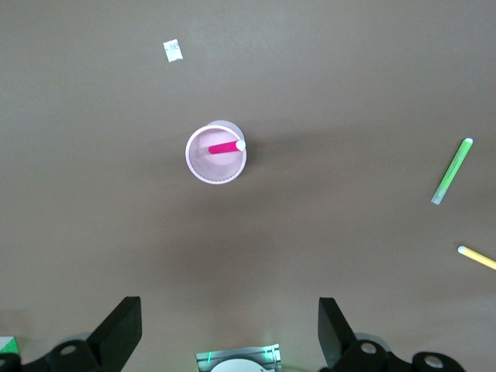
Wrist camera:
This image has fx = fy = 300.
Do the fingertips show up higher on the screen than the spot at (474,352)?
yes
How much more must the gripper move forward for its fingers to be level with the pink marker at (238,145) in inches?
about 10.8 inches
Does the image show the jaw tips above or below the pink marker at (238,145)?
below
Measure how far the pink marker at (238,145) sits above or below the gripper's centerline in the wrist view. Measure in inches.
up by 4.0 inches
